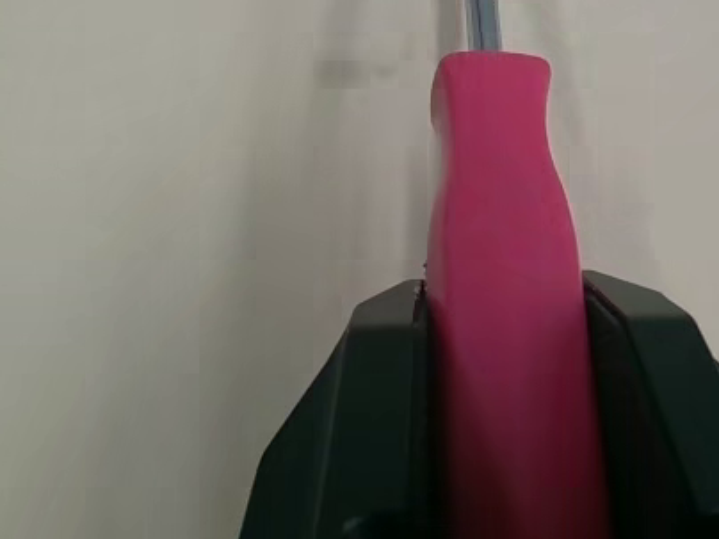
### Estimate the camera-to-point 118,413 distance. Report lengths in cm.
12.4

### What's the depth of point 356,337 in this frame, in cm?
7.3

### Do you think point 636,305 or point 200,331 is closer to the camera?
point 636,305

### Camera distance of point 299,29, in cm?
15.7

